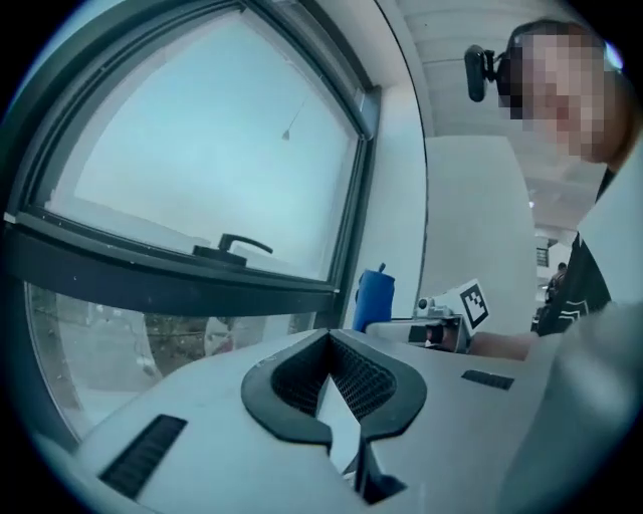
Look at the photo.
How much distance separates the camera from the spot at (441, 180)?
The spot at (441, 180) has a depth from the camera of 0.514 m.
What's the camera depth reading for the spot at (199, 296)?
In camera coordinates, the spot at (199, 296) has a depth of 0.243 m.
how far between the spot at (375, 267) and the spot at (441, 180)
The vector from the spot at (375, 267) to the spot at (441, 180) has a length of 0.479 m.
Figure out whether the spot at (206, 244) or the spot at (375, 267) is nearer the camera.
Comparing the spot at (375, 267) with the spot at (206, 244), the nearer to the camera is the spot at (206, 244).
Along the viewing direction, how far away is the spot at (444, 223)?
As far as I can tell, the spot at (444, 223) is 0.486 m from the camera.
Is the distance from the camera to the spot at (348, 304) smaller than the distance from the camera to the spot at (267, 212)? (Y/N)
N.
